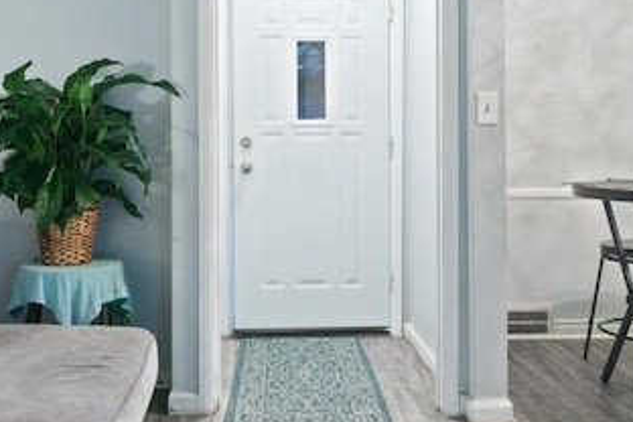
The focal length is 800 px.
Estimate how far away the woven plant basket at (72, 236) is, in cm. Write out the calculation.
Edge pixels: (37, 234), (96, 234)
Physical size ≈ 22.2 cm
Size in the image = 96 - 37 = 59 px
Depth = focal length × physical size / size in the image = 800 × 22.2 / 59 = 301.0 cm
